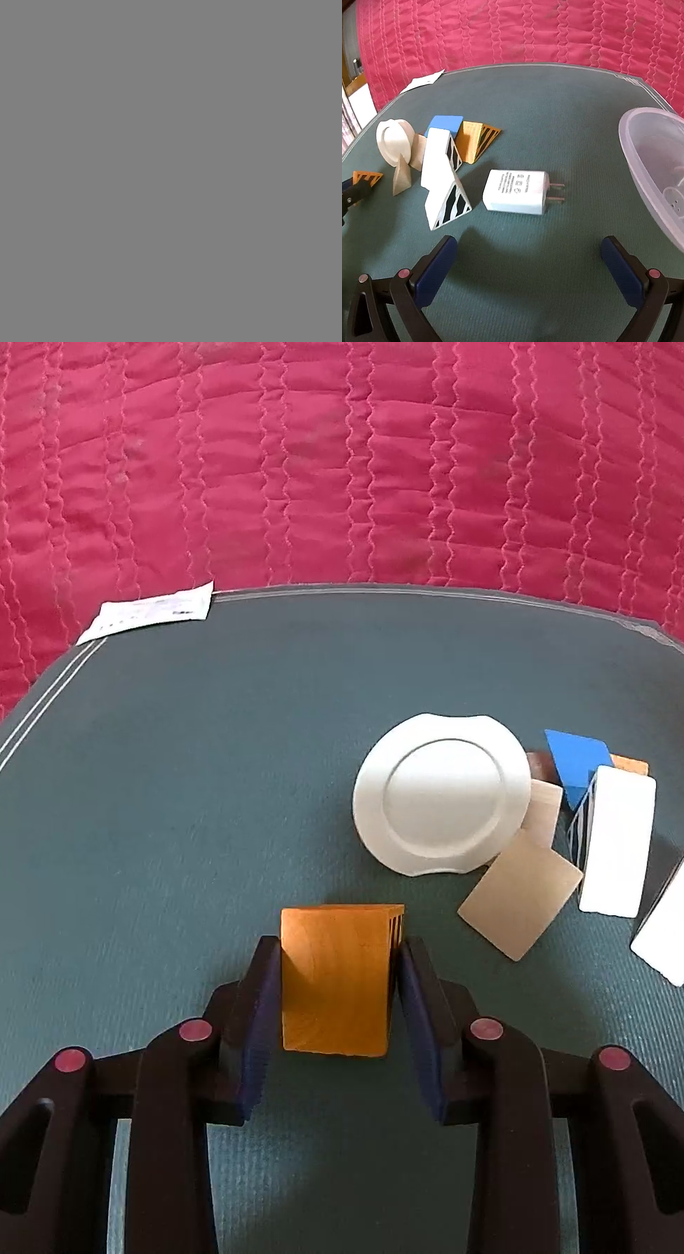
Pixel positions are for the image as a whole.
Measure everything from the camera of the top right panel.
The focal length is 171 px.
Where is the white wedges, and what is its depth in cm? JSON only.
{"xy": [442, 193], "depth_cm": 11.3}
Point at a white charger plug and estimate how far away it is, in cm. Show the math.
Pixel: (514, 191)
Opposite edges: (522, 213), (525, 170)
Size in the image = √((525 - 522)² + (213 - 170)²) = 43 px
True size ≈ 3.1 cm
Depth = focal length · true size / size in the image = 171 · 3.1 / 43 = 12.3 cm
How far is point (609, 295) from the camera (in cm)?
8.8
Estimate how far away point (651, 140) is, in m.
0.170
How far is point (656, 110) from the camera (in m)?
0.168
